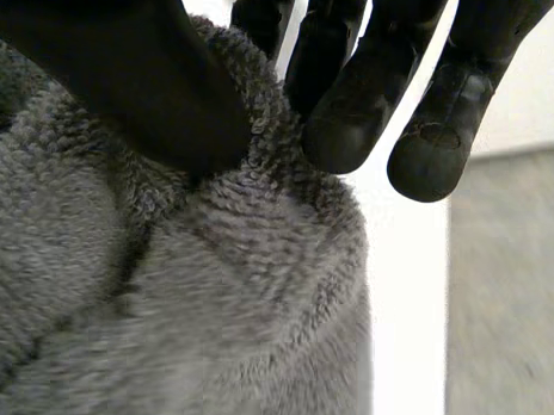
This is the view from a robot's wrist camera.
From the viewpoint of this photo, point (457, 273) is 69.4 centimeters away.
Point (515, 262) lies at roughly 66.0 centimeters from the camera.
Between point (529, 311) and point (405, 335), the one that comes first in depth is point (405, 335).
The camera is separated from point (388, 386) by 42.2 centimeters.
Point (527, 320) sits 60.7 centimeters from the camera.
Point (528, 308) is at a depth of 61.4 centimeters.
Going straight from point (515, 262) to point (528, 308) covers 7.1 centimeters.
